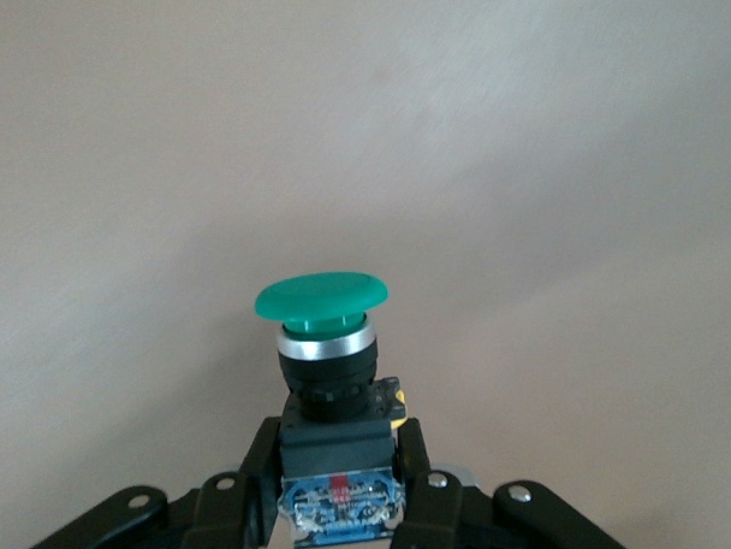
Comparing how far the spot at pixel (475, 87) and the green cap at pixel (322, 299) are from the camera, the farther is the spot at pixel (475, 87).
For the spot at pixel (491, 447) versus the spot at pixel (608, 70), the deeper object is the spot at pixel (491, 447).
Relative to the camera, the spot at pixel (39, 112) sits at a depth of 244 mm.
